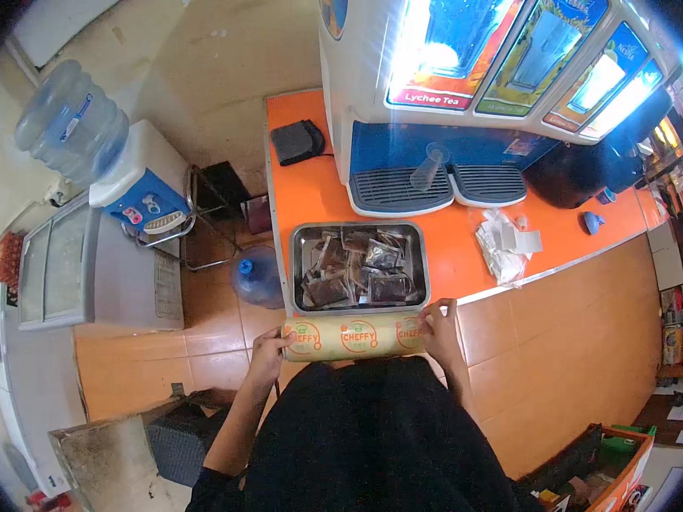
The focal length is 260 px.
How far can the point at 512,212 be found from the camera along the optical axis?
27.11 inches

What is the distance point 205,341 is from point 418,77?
1554 mm

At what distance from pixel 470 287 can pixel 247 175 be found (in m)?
1.095

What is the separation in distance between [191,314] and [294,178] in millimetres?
1116

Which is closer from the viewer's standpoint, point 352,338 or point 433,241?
point 352,338

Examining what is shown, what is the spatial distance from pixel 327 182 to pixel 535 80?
0.549m

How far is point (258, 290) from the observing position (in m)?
1.067

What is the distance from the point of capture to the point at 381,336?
0.493 m

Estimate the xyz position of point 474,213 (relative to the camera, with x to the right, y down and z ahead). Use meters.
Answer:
(0.371, -0.121, 0.663)

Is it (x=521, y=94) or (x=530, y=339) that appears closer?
(x=521, y=94)

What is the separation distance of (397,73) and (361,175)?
36.5 cm

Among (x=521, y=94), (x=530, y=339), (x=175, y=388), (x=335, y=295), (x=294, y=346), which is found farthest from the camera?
(x=530, y=339)

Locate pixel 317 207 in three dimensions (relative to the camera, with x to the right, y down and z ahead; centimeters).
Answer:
(-6.1, -12.3, 65.4)

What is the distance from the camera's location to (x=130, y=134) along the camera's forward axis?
1.801 feet

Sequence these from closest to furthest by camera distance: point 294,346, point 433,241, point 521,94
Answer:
point 521,94, point 294,346, point 433,241

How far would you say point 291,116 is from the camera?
73.3cm

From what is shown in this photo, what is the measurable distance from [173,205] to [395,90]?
0.889m

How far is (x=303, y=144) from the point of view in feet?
2.302

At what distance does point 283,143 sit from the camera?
70.1 cm

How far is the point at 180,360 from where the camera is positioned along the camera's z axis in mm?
1275

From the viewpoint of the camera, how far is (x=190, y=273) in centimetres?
131.7

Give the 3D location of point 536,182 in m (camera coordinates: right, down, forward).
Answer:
(0.626, -0.242, 0.649)

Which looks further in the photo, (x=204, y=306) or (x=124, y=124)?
(x=204, y=306)
